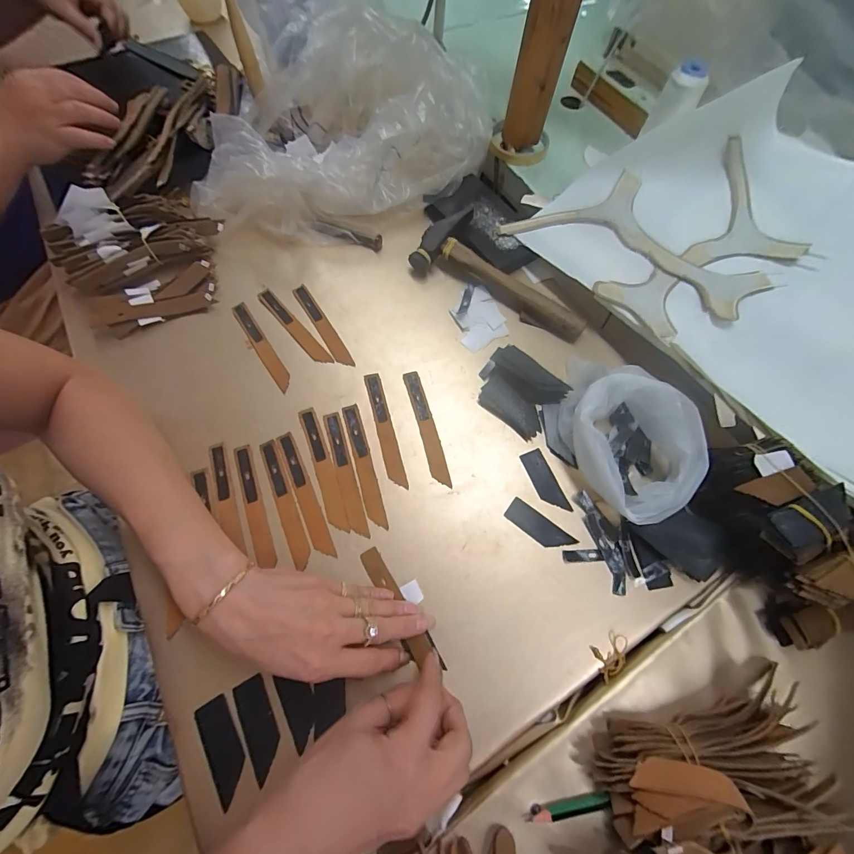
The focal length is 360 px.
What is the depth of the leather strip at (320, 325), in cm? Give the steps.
Endpoints: (298, 287), (348, 366)
Real span ≈ 10.7 cm
Span in the image = √((348 - 298)² + (366 - 287)²) = 93 px
Distance = focal length · real span / span in the image = 360 · 10.7 / 93 = 41.4 cm
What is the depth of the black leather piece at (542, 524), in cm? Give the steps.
Endpoints: (511, 502), (570, 545)
Real span ≈ 6.8 cm
Span in the image = √((570 - 511)² + (545 - 502)²) = 73 px
Distance = focal length · real span / span in the image = 360 · 6.8 / 73 = 33.5 cm
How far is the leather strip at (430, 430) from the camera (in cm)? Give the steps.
Endpoints: (410, 372), (443, 485)
Real span ≈ 12.0 cm
Span in the image = √((443 - 410)² + (485 - 372)²) = 118 px
Distance = focal length · real span / span in the image = 360 · 12.0 / 118 = 36.6 cm
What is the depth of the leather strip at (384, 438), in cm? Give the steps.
Endpoints: (371, 374), (399, 486)
Real span ≈ 11.7 cm
Span in the image = √((399 - 371)² + (486 - 374)²) = 115 px
Distance = focal length · real span / span in the image = 360 · 11.7 / 115 = 36.6 cm
